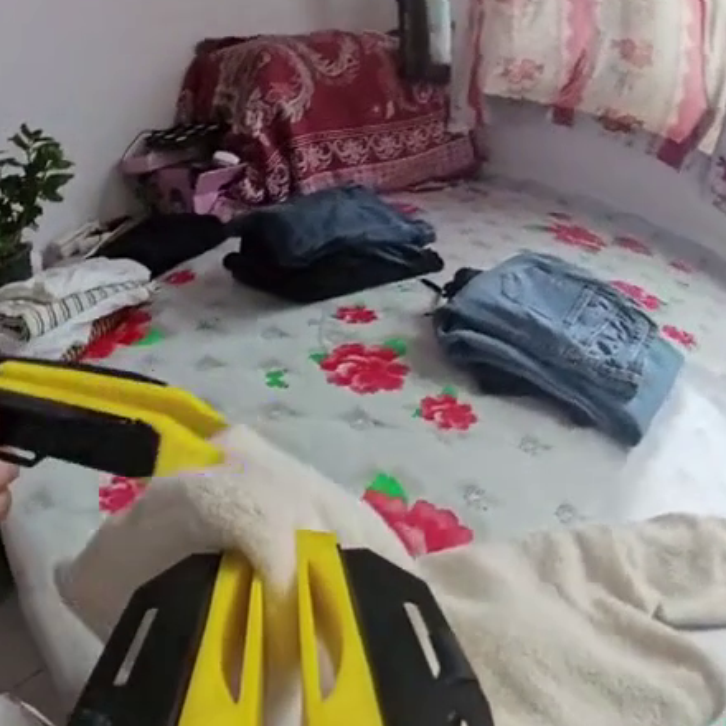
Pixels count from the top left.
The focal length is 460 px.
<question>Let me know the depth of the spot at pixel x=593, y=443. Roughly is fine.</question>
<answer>Somewhere near 70 cm.</answer>
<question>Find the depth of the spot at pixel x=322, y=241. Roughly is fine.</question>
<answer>Somewhere near 91 cm.</answer>
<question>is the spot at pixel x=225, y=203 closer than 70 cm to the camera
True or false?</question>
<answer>False.</answer>
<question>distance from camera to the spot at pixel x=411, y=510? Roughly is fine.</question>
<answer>About 57 cm from the camera.</answer>
